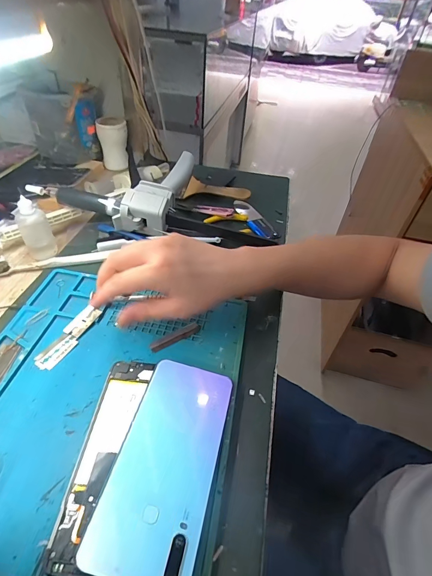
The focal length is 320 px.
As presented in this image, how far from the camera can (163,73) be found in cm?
112.1

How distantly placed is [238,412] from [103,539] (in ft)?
0.434

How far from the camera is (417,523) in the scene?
0.285 metres

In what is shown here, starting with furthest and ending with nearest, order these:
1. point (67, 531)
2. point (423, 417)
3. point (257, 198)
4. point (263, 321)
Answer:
1. point (423, 417)
2. point (257, 198)
3. point (263, 321)
4. point (67, 531)

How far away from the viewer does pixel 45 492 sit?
0.232m

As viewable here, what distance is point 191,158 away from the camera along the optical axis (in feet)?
1.629

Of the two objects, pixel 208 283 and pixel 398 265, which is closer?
pixel 208 283

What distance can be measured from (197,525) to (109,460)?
7.9 centimetres

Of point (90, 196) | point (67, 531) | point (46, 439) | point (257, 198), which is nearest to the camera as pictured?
point (67, 531)

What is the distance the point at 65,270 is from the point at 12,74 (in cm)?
40.1

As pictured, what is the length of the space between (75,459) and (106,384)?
0.202ft

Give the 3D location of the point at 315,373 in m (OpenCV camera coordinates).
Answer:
(0.395, 0.343, 1.263)

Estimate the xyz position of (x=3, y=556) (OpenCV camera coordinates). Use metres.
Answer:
(-0.138, 0.174, 0.205)

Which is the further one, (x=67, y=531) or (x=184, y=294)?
(x=184, y=294)

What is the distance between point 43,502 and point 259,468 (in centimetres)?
16.2

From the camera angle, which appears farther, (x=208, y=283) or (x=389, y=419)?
(x=389, y=419)

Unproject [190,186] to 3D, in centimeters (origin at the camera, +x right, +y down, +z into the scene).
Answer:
(-4.6, -17.9, 56.1)

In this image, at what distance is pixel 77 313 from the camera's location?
35.2cm

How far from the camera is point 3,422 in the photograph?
263 mm

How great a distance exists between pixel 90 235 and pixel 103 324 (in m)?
0.170

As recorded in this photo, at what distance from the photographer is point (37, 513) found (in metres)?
0.224

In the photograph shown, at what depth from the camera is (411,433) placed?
3.464 feet

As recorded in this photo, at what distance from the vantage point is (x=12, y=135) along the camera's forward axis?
2.080 ft
